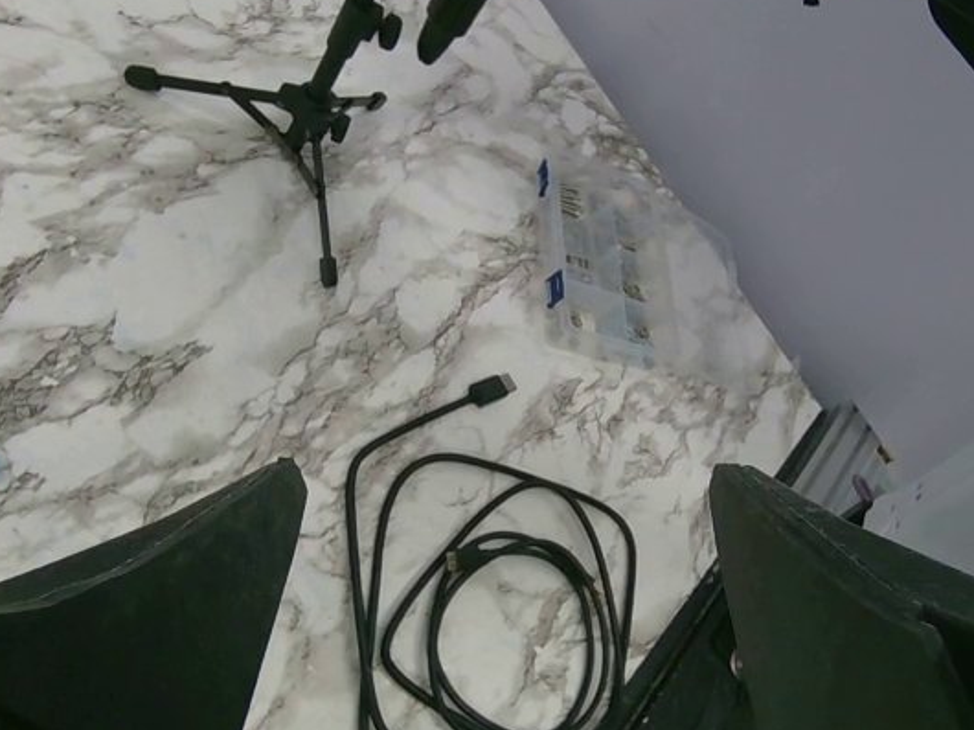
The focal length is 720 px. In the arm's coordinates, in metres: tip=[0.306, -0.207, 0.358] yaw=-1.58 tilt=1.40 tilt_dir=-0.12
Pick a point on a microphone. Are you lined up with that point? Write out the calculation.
Microphone: at (456, 8)
Where the gripper would land if lowered straight down: (200, 664)
Offset right in the image ~ 0.046 m
Offset up in the image ~ 0.403 m
Image right, in the arm's axes = (cos(yaw), sin(yaw)) = (cos(-1.58), sin(-1.58)) = (-0.009, -1.000)
Image up, in the arm's axes = (-sin(yaw), cos(yaw)) = (1.000, -0.009)
Move = offset right * image right + offset up * image up = 0.046 * (-0.009, -1.000) + 0.403 * (1.000, -0.009) = (0.403, -0.050) m
New position = tip + move = (0.306, -0.207) + (0.403, -0.050) = (0.709, -0.257) m
Length of the move = sqrt(0.403**2 + (-0.050)**2) = 0.406 m
Lined up (within 0.02 m)? 0.406 >= 0.02, so no
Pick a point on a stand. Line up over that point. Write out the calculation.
Stand: at (318, 113)
Where the gripper would land if lowered straight down: (200, 664)
Offset right in the image ~ -0.011 m, ignoring height (the point only appears right of the landing spot because of the viewpoint)
Offset up in the image ~ 0.353 m
Image right, in the arm's axes = (cos(yaw), sin(yaw)) = (cos(-1.58), sin(-1.58)) = (-0.009, -1.000)
Image up, in the arm's axes = (-sin(yaw), cos(yaw)) = (1.000, -0.009)
Move = offset right * image right + offset up * image up = -0.011 * (-0.009, -1.000) + 0.353 * (1.000, -0.009) = (0.353, 0.008) m
New position = tip + move = (0.306, -0.207) + (0.353, 0.008) = (0.659, -0.199) m
Length of the move = sqrt(0.353**2 + 0.008**2) = 0.353 m
Lined up to begin with (within 0.02 m)? 0.353 >= 0.02, so no
